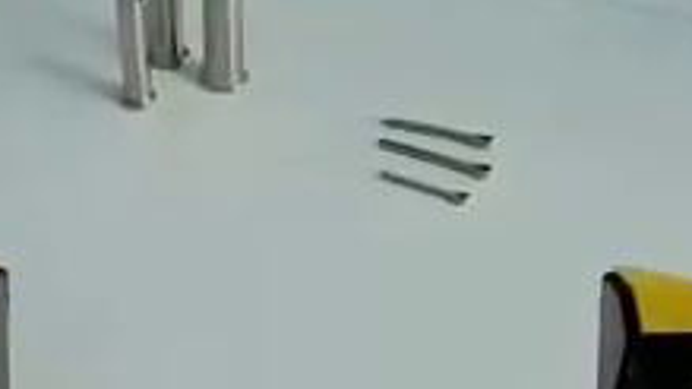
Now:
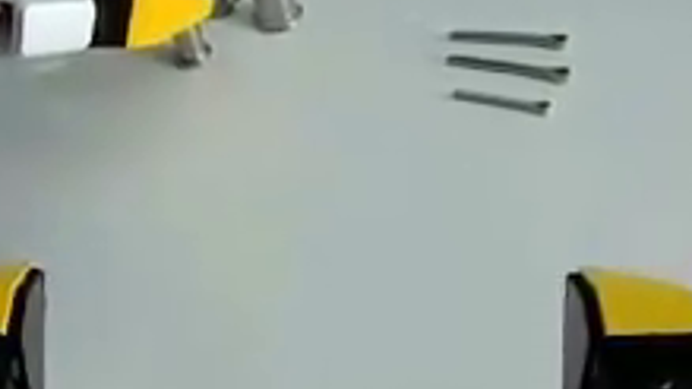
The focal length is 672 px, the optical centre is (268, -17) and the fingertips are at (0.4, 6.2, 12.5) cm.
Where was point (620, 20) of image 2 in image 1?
[545, 131]
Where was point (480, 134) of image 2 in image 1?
[404, 216]
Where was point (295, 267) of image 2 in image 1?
[221, 306]
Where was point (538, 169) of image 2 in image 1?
[457, 255]
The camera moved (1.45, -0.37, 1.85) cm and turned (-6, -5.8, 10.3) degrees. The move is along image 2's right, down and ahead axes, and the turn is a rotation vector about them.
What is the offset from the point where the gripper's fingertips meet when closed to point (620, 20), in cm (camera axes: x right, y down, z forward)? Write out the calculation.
Same point in image 1: (545, 131)
Lens distortion: too large to triangulate
Estimated depth ≈ 27.5 cm
Right of the camera ≈ 16.0 cm
Down from the camera ≈ 1.7 cm
Offset = (right, down, depth) - fingertips = (16.0, 1.7, 27.5) - (0.4, 6.2, 12.5) = (15.6, -4.5, 15.0) cm
Between the fingers? no
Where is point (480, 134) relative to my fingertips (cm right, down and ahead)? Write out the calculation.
Same point in image 1: (404, 216)
Lens distortion: too large to triangulate
Estimated depth ≈ 23.5 cm
Right of the camera ≈ 7.8 cm
Down from the camera ≈ 5.6 cm
Offset = (right, down, depth) - fingertips = (7.8, 5.6, 23.5) - (0.4, 6.2, 12.5) = (7.4, -0.6, 11.0) cm
Between the fingers? no
